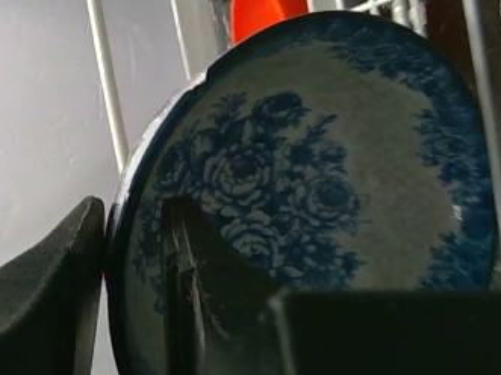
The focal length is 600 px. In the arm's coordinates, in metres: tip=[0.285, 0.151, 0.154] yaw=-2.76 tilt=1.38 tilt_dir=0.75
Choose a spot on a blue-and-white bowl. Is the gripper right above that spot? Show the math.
Blue-and-white bowl: pixel (326, 144)
Spot straight below the gripper: (140, 204)
Error right in the image ≈ -0.011 m (measured in the arm's xy plane; from this camera angle, the point appears right of the landing spot)
Error up in the image ≈ -0.018 m (measured in the arm's xy plane; from this camera angle, the point appears above the landing spot)
Image right, in the arm's axes = (cos(yaw), sin(yaw)) = (cos(-2.76), sin(-2.76)) = (-0.928, -0.372)
Image up, in the arm's axes = (-sin(yaw), cos(yaw)) = (0.372, -0.928)
Move = error right · image right + error up · image up = -0.011 · (-0.928, -0.372) + (-0.018) · (0.372, -0.928) = (0.004, 0.021) m
New position = tip + move = (0.285, 0.151) + (0.004, 0.021) = (0.289, 0.172) m
Length of the move = √(0.004² + 0.021²) = 0.021 m
Lined up (within 0.02 m)? 0.021 ≥ 0.02, so no
